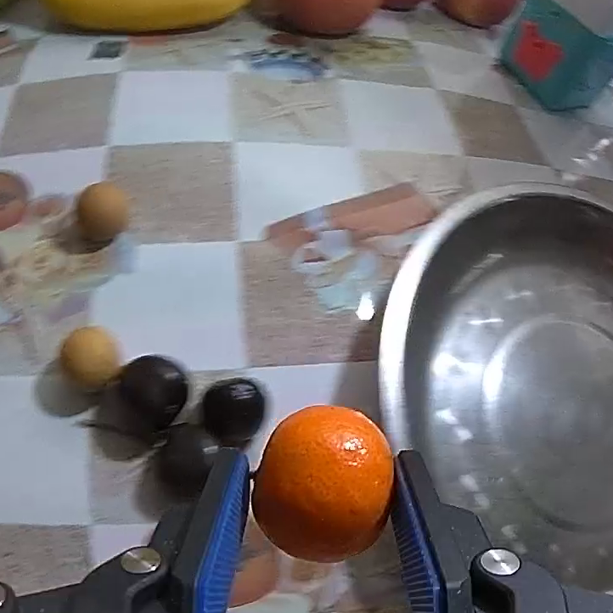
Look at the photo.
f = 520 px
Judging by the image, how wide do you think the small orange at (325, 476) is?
The small orange at (325, 476): about 3.0 centimeters.
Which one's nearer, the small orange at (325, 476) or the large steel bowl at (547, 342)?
The closer one is the small orange.
